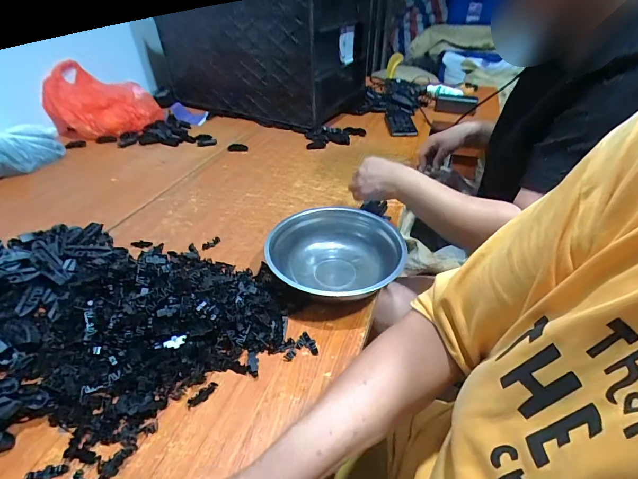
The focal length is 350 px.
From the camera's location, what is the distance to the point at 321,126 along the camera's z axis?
1078 mm

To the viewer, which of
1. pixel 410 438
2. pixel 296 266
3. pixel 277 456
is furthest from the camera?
pixel 296 266

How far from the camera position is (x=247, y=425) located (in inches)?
14.58

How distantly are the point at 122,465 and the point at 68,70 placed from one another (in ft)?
3.87

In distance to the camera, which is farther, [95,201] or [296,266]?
[95,201]

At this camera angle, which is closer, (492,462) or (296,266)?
(492,462)

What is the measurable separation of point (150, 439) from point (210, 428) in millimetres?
60

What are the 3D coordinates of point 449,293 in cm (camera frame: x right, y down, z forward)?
(11.5, 4.8, 31.1)

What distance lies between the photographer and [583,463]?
17.2 centimetres

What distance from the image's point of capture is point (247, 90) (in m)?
1.14

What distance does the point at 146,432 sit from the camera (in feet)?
1.20

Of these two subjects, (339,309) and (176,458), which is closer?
(176,458)

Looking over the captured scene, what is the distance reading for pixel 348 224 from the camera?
0.60m

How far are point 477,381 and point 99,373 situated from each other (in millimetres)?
391

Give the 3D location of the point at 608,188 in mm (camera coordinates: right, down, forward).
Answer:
(166, -29, 202)

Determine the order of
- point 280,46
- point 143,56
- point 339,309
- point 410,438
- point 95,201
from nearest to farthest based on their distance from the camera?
1. point 410,438
2. point 339,309
3. point 95,201
4. point 280,46
5. point 143,56

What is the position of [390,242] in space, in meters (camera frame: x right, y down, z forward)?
(0.111, 0.005, 0.545)

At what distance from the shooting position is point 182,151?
974 millimetres

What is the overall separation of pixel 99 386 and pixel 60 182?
0.66 meters

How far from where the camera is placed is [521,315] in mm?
247

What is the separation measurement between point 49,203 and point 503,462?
3.092ft

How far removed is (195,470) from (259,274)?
0.882 feet

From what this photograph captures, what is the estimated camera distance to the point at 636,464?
153mm
